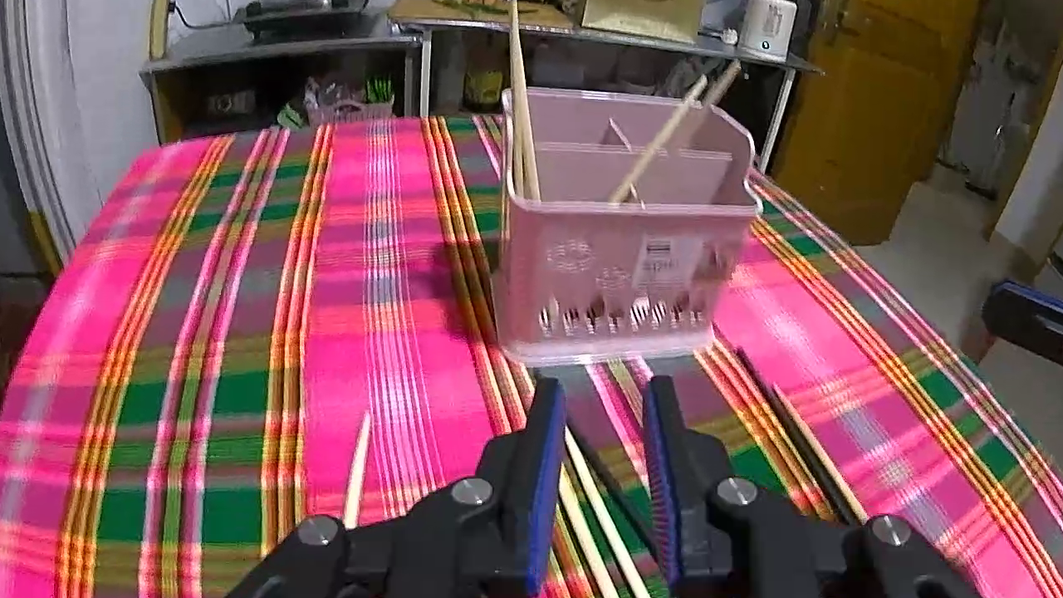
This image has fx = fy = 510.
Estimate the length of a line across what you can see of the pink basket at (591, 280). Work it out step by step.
Actual size: about 17.0 cm
Edge pixels: (621, 355), (635, 96)
Size in pixels = sqrt((635 - 621)^2 + (355 - 96)^2) = 259 px
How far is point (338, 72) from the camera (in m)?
1.078
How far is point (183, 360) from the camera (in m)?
0.242
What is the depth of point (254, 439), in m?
0.218
